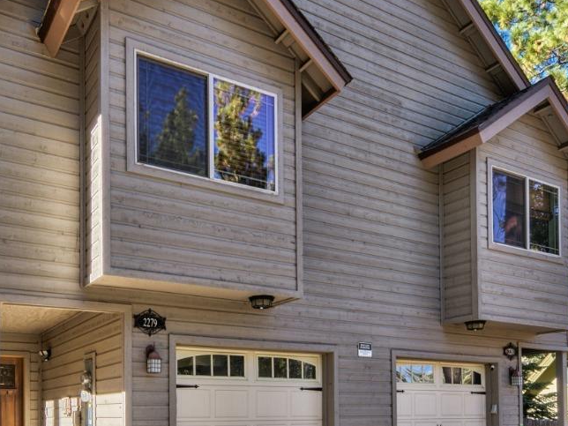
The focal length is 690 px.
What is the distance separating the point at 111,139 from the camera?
6626 millimetres

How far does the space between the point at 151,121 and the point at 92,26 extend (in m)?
1.19

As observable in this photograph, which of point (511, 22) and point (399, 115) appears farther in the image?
point (511, 22)

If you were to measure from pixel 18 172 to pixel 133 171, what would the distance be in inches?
45.6

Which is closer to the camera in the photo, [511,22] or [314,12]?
[314,12]

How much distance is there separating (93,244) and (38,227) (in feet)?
1.99

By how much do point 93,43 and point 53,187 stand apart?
1.54 m

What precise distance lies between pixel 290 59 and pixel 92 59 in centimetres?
245

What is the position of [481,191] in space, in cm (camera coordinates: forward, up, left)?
(1022, 30, -272)

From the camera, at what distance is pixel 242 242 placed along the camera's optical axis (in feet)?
24.7

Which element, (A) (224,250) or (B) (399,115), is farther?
(B) (399,115)

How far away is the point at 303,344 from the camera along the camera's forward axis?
8.71 m

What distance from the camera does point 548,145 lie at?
11.4 metres

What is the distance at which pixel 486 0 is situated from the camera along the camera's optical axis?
1878 cm

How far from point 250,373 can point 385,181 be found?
346 centimetres

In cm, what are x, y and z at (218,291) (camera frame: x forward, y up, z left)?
(749, -85, 74)

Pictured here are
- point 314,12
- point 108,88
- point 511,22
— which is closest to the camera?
point 108,88

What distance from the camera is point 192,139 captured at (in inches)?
288

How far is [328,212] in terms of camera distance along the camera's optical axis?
9248 mm

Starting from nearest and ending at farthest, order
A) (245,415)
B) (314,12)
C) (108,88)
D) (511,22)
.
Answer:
(108,88)
(245,415)
(314,12)
(511,22)

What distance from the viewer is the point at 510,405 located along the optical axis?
1118 centimetres

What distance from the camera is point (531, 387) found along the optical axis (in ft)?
65.8

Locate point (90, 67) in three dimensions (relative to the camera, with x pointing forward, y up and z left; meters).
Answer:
(7.02, 1.52, 2.03)
